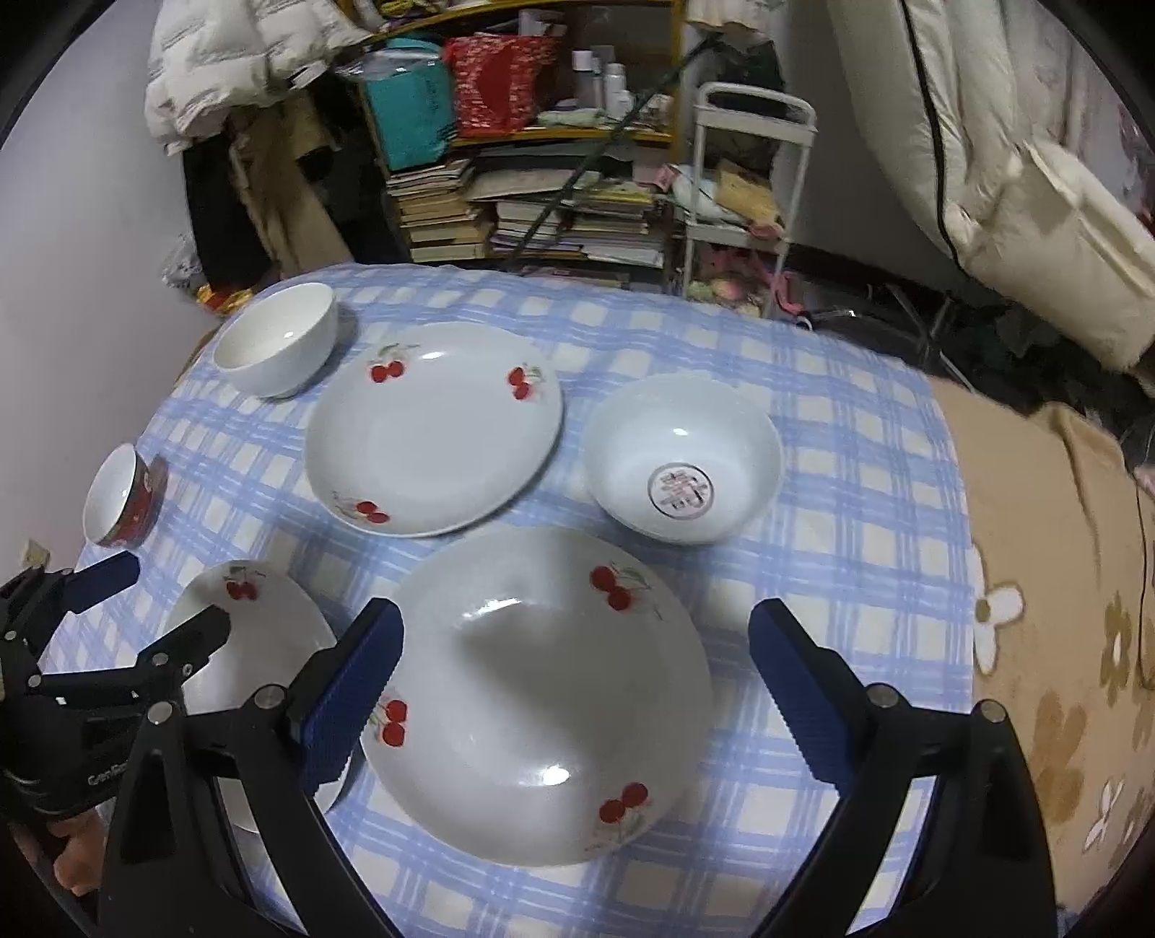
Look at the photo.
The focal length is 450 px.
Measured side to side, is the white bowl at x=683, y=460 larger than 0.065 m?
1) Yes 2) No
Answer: 1
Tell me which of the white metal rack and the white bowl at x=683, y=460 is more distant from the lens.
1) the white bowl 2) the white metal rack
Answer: 2
